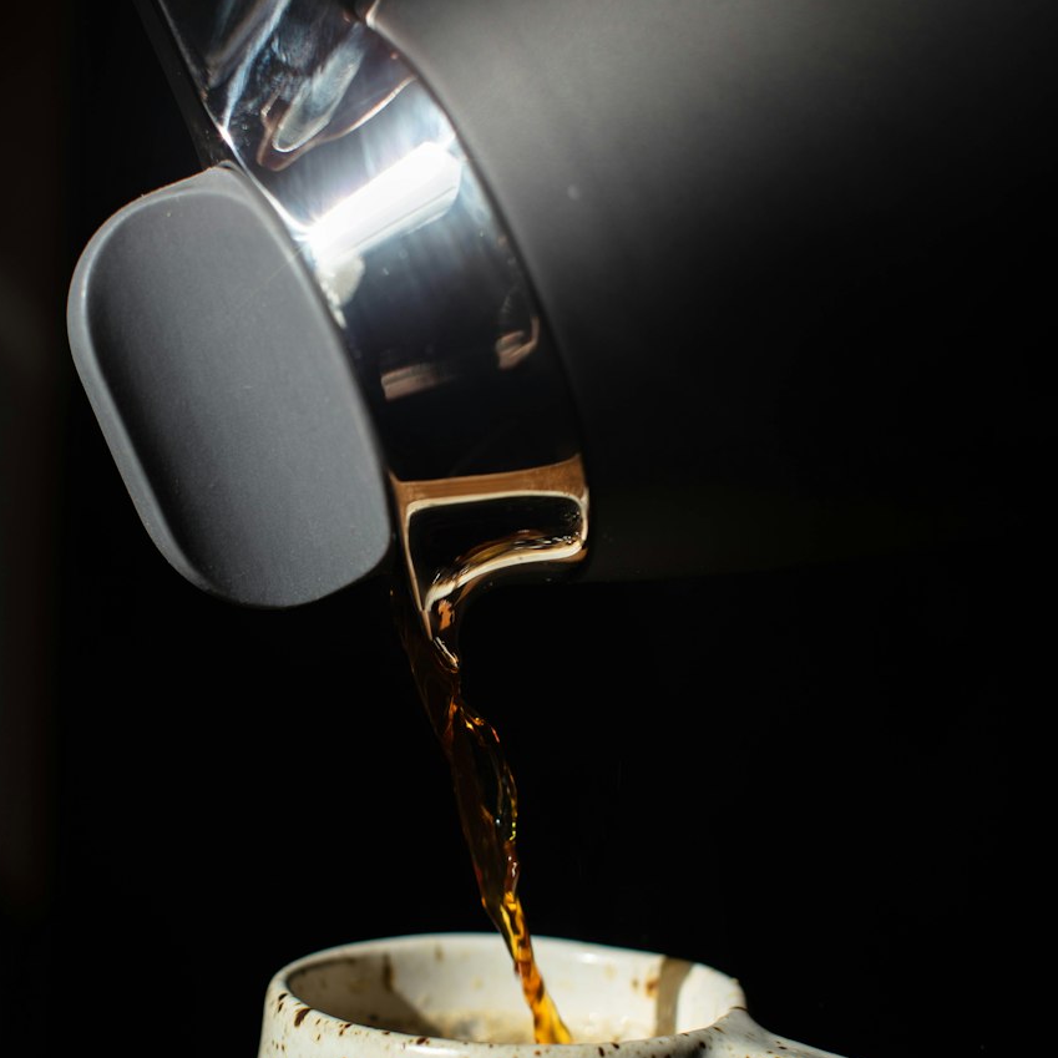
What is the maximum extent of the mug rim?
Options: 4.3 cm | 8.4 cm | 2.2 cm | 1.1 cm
8.4 cm
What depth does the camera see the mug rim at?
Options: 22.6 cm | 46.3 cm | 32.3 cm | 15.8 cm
46.3 cm
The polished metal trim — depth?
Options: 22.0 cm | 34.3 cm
34.3 cm
